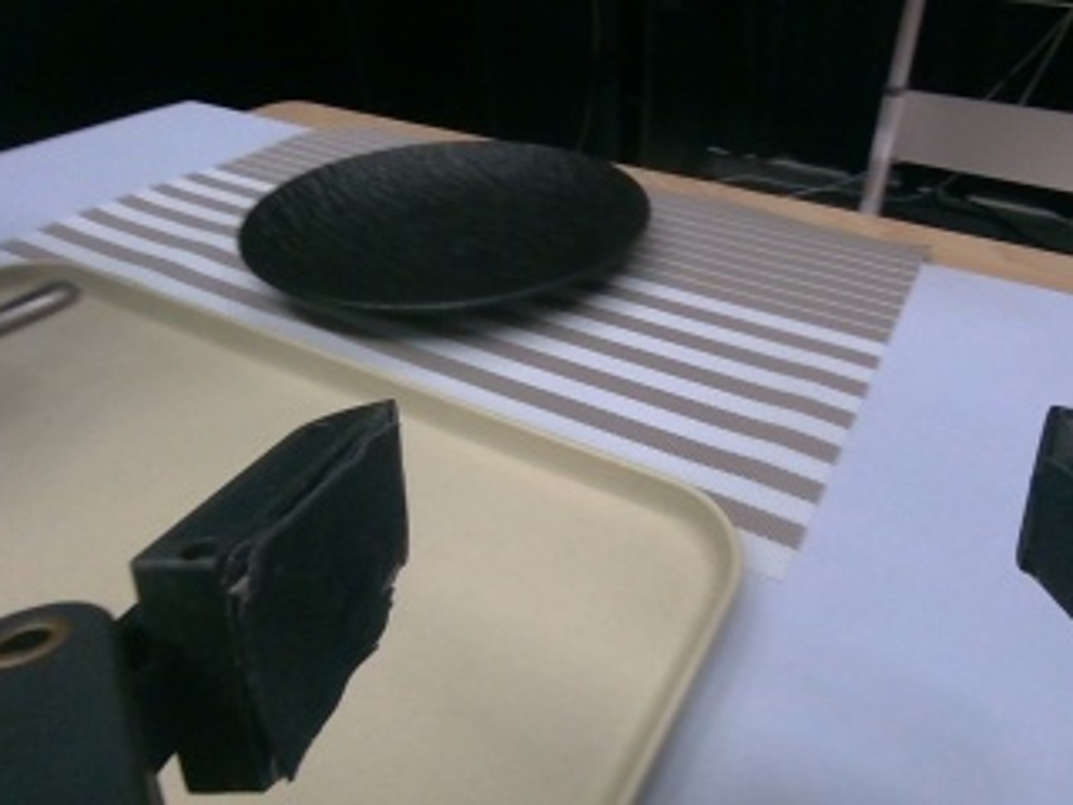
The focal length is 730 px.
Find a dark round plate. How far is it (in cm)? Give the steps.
Location: (430, 226)
Opposite edges: (239, 241), (647, 212)
Apparent size = sqrt((647 - 239)^2 + (241 - 212)^2) = 409 px
True size: about 20.2 cm
Distance from the camera = focal length * true size / apparent size = 730 * 20.2 / 409 = 36.1 cm
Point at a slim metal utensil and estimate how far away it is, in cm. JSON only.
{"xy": [51, 296], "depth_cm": 33.3}
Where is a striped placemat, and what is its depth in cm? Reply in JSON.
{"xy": [692, 363], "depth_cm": 31.4}
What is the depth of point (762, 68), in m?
2.10
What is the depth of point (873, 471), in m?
0.26
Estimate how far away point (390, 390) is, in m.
0.28
